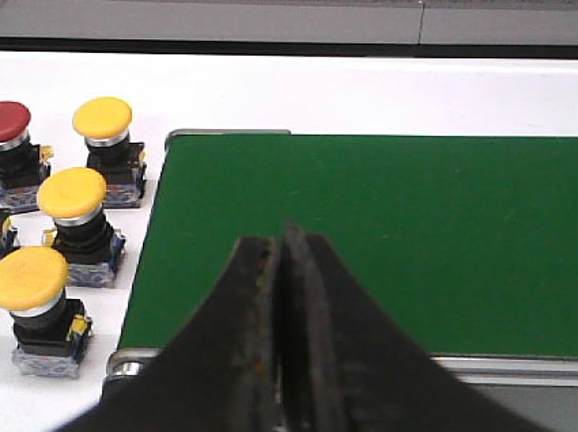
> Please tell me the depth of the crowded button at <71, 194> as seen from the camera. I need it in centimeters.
37.9
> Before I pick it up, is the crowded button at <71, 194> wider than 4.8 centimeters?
no
